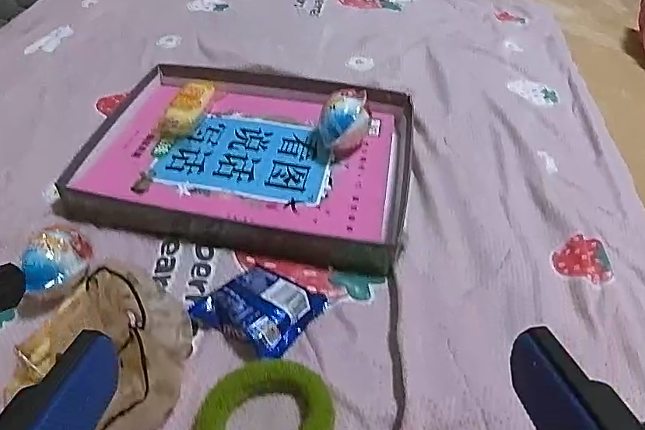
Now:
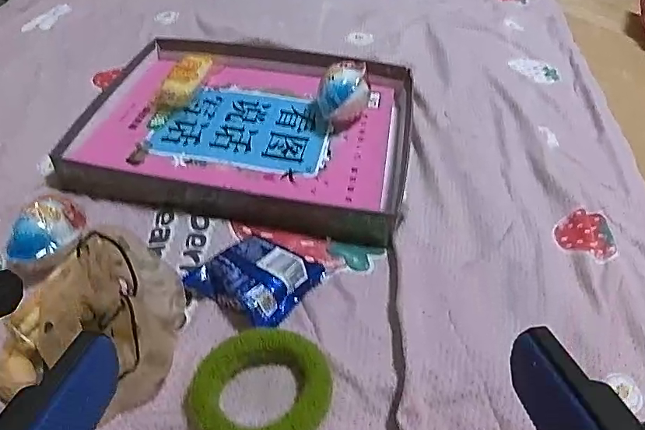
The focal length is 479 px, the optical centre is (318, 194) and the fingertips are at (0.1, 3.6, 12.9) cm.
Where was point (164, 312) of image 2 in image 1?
[171, 343]
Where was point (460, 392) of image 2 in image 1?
[458, 419]
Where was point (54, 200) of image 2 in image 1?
[61, 231]
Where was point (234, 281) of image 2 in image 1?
[239, 313]
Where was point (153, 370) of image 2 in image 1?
[161, 399]
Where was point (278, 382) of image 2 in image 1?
[282, 411]
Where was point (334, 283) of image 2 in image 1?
[335, 313]
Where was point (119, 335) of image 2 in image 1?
[128, 365]
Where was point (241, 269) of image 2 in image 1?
[246, 301]
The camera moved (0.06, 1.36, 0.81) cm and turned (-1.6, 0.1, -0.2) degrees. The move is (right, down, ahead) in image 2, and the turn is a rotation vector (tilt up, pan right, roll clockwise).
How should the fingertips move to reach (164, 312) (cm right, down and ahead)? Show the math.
Same point in image 1: (171, 343)
Lens distortion: too large to triangulate
Estimated depth ≈ 25.9 cm
Right of the camera ≈ -8.8 cm
Down from the camera ≈ 6.8 cm
From the fingertips = (right, down, depth) - fingertips = (-8.8, 6.8, 25.9) - (0.1, 3.6, 12.9) = (-8.9, 3.2, 13.0) cm
Between the fingers? no
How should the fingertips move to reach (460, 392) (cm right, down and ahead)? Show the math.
Same point in image 1: (458, 419)
Lens distortion: too large to triangulate
Estimated depth ≈ 26.2 cm
Right of the camera ≈ 8.6 cm
Down from the camera ≈ 11.9 cm
From the fingertips = (right, down, depth) - fingertips = (8.6, 11.9, 26.2) - (0.1, 3.6, 12.9) = (8.5, 8.3, 13.3) cm
Between the fingers? no
